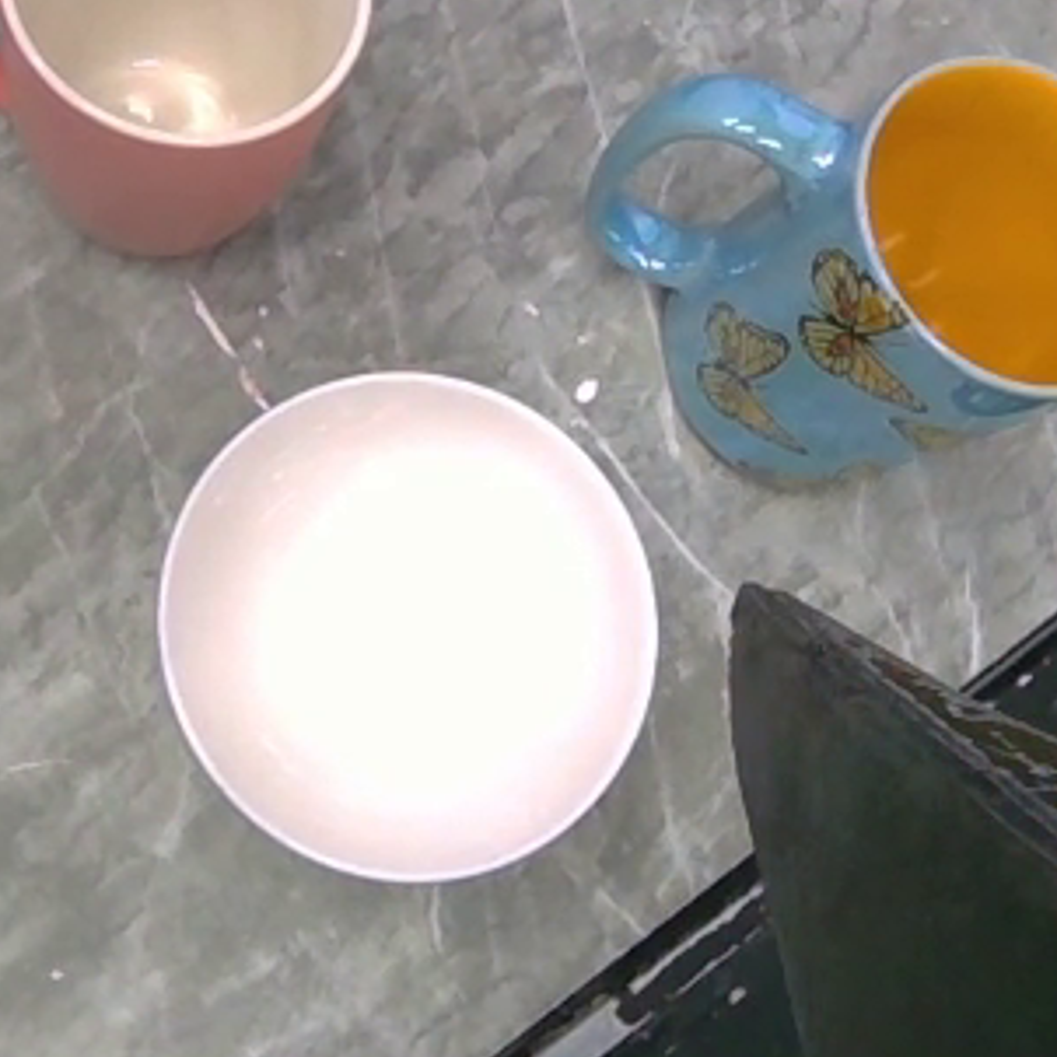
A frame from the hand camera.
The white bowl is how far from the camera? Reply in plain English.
The z-distance from the camera to the white bowl is 38.4 centimeters.

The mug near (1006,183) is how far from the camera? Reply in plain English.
The z-distance from the camera to the mug near (1006,183) is 38.6 centimeters.

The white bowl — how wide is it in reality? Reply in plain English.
The white bowl measures 11.7 centimeters across.

